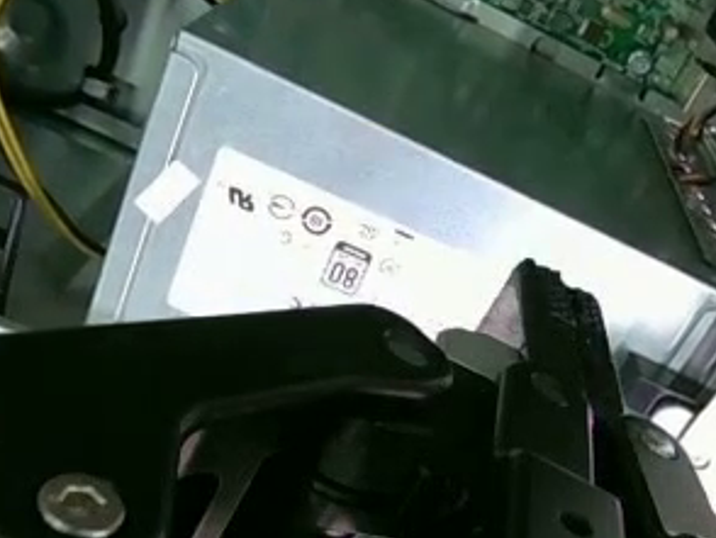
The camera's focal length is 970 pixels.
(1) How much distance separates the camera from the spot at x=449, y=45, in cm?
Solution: Approximately 30.4 cm.
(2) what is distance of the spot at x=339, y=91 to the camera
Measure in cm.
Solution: Maybe 21.8 cm.
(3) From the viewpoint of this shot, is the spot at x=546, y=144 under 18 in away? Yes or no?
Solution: yes
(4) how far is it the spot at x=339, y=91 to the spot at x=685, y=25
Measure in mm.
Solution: Just about 165 mm.
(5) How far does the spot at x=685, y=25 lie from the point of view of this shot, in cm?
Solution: Roughly 32.8 cm.
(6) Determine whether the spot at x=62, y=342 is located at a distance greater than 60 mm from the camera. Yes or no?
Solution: yes
